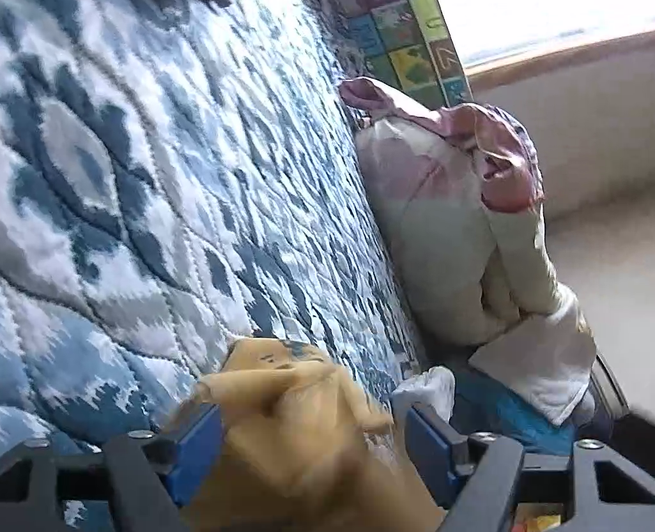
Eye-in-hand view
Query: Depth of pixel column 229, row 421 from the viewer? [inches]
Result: 6.1 inches
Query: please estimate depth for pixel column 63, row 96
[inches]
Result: 7.2 inches
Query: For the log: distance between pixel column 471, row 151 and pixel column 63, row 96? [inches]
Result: 38.0 inches
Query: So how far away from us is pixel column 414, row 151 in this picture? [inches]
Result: 41.6 inches
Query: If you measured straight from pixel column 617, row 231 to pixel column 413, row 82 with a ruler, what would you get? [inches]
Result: 44.3 inches
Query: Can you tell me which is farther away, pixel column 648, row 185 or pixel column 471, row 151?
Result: pixel column 648, row 185
